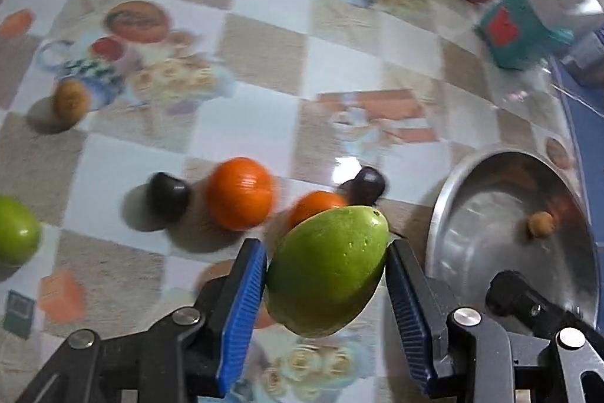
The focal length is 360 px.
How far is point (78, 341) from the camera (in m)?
0.061
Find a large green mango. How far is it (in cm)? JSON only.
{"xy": [327, 270], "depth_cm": 10.5}
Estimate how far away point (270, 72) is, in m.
0.252
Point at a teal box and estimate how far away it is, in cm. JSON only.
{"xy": [518, 28], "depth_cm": 33.6}
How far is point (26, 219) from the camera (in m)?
0.135
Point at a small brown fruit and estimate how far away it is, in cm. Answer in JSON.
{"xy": [70, 100], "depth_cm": 17.1}
